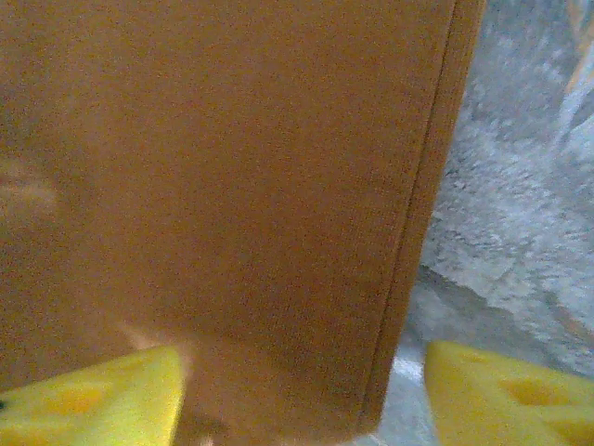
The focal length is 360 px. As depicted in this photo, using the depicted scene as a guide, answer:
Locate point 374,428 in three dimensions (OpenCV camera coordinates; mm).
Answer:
(22, 61, 106)

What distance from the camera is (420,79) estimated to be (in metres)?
0.09

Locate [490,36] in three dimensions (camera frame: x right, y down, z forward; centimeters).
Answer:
(4.4, -4.2, 8.2)

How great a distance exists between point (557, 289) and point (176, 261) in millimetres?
108

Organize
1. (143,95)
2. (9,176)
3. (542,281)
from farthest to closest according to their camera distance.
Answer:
(9,176) > (143,95) > (542,281)

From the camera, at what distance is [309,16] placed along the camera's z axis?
0.304 feet

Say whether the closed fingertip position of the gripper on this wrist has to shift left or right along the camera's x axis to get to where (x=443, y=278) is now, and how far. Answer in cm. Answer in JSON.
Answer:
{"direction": "right", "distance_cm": 3.7}

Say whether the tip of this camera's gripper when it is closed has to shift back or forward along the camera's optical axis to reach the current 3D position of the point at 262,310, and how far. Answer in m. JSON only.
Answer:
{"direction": "forward", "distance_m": 0.020}

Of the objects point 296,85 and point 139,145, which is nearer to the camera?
point 296,85

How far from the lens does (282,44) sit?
0.316 feet

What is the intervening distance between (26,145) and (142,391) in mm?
111

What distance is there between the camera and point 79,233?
0.13 meters

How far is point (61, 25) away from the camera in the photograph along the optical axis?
0.12 metres

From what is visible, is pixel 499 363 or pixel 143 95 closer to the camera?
pixel 499 363

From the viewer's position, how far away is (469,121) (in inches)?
3.39

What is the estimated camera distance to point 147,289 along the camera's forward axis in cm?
12.4

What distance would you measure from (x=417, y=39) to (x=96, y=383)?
10.3cm

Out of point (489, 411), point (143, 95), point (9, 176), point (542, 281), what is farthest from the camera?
point (9, 176)

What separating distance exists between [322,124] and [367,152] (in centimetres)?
1.4

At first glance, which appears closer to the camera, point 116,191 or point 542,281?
point 542,281

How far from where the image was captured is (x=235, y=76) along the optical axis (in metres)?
0.10

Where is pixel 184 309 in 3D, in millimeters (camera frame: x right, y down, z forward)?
(-38, 29, 121)

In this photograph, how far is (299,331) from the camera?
109mm

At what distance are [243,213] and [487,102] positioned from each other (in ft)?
0.23

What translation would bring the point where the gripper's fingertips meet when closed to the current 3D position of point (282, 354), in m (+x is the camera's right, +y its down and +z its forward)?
(-0.006, 0.005, 0.018)

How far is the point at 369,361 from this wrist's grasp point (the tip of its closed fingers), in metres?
0.02

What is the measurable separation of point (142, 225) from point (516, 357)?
11.8cm
